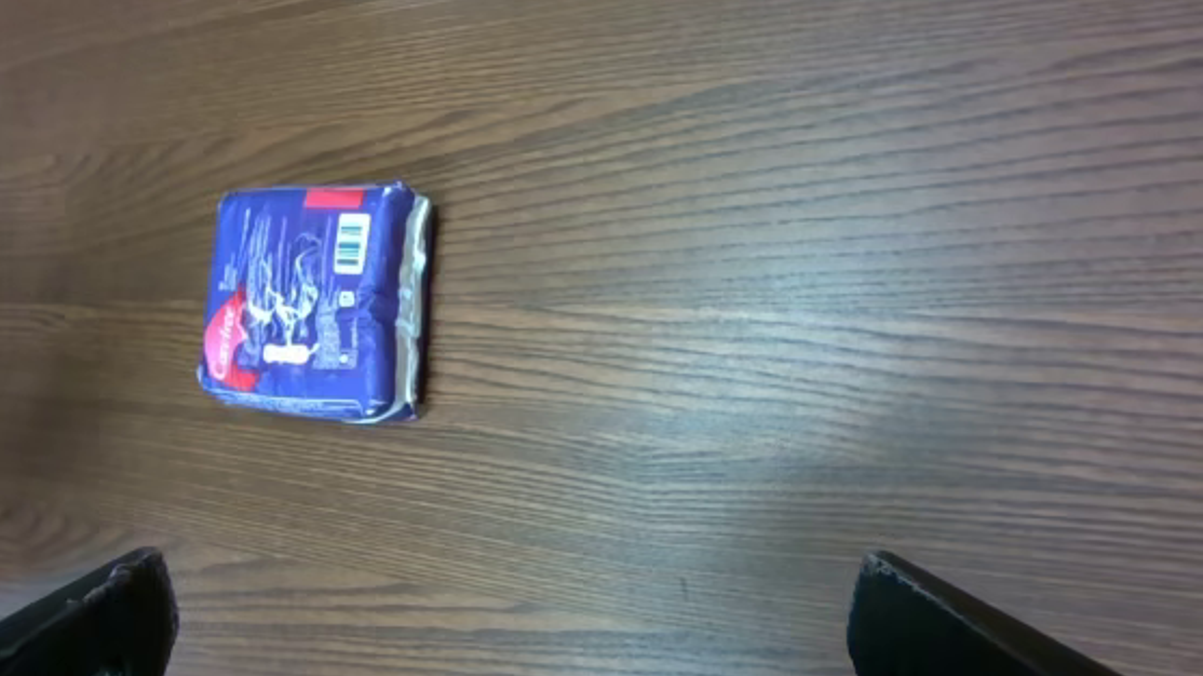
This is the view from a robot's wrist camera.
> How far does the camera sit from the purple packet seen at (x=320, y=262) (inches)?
Close to 15.1 in.
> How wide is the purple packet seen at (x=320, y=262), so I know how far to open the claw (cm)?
Just about 12.9 cm.
